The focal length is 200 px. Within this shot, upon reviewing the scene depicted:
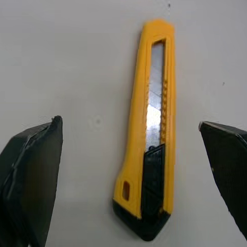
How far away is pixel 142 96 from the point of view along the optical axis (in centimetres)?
13.1

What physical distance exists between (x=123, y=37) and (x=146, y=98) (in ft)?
0.168

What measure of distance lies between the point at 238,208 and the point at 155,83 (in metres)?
0.089

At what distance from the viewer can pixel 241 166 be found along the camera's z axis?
2.72 inches

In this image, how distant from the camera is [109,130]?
0.412ft

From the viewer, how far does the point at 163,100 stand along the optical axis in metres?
0.133

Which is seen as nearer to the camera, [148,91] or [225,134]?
[225,134]

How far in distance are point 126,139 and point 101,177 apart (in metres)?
0.027

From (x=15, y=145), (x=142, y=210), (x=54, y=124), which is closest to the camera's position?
(x=15, y=145)

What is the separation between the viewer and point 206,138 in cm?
9.3

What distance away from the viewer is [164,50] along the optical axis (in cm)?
14.4

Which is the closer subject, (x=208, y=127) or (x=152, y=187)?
(x=208, y=127)

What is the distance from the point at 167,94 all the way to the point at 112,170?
0.200 ft

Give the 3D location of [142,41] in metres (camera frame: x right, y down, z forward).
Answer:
(0.014, -0.059, 0.145)

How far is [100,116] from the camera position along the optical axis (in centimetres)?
12.8

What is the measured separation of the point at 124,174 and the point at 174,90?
6.5 cm

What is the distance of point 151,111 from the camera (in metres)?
0.130

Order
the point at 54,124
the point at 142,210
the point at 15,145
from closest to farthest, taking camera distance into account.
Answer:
the point at 15,145, the point at 54,124, the point at 142,210

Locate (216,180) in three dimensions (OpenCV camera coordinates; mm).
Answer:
(40, 25, 87)

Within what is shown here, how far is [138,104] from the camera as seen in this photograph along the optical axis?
0.129m

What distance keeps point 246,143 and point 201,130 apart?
0.099 feet

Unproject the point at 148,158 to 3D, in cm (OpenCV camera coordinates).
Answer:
(1.5, 2.0, 11.9)

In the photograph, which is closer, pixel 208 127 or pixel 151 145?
pixel 208 127
